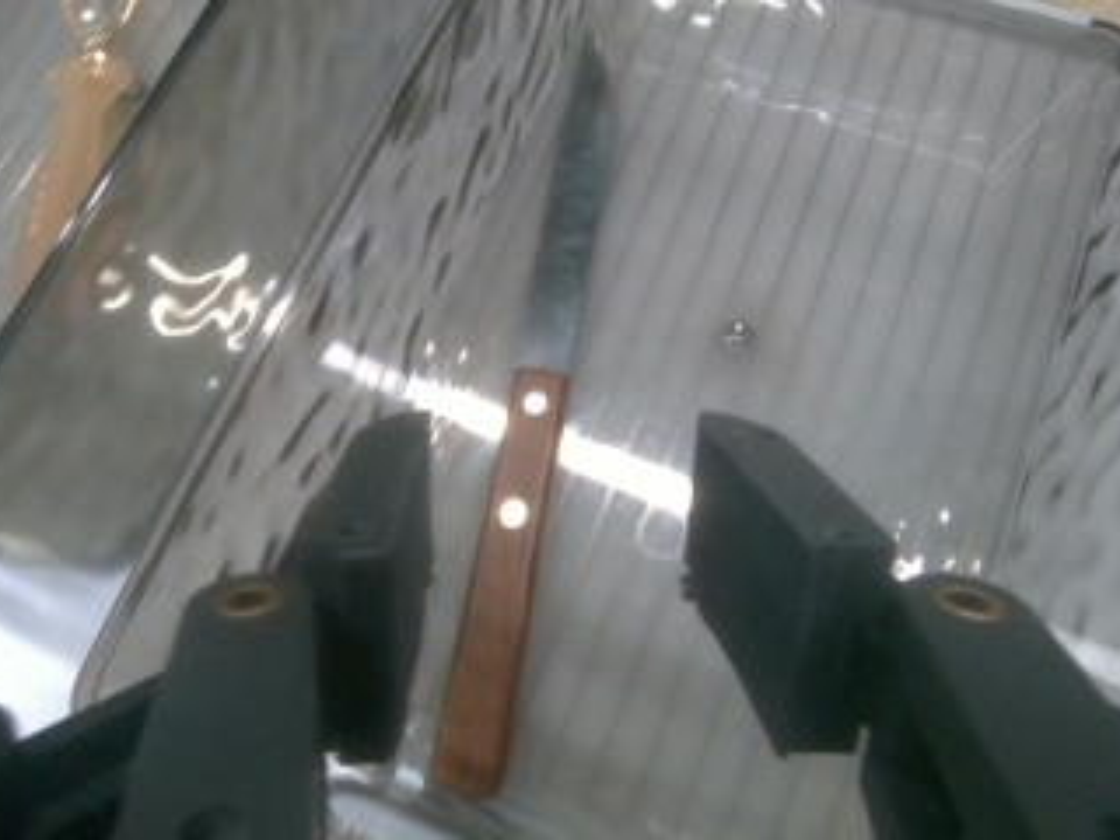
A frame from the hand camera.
The breadth of the brown riveted handle at <474, 733> is about 1.3 centimeters.
The actual length of the brown riveted handle at <474, 733> is close to 10.0 centimeters.
